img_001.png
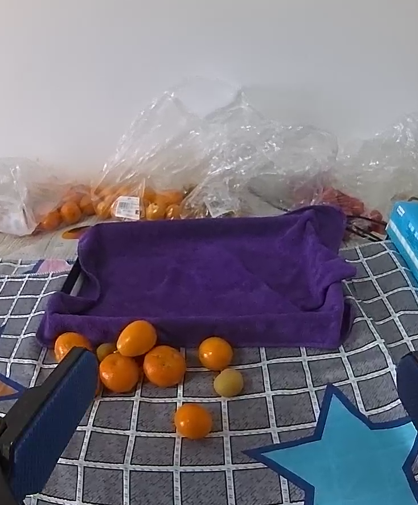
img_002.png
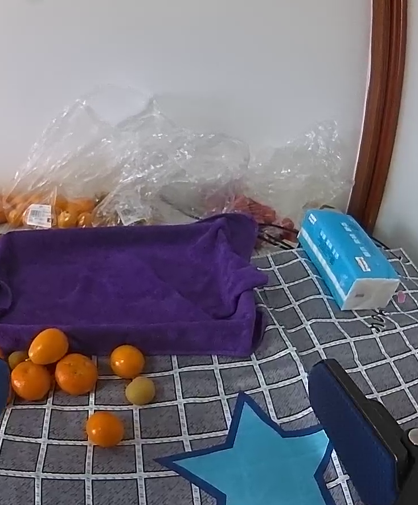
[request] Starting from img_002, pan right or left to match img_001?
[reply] left
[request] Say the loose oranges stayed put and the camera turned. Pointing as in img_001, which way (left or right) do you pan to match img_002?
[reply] right
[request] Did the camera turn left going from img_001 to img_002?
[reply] no
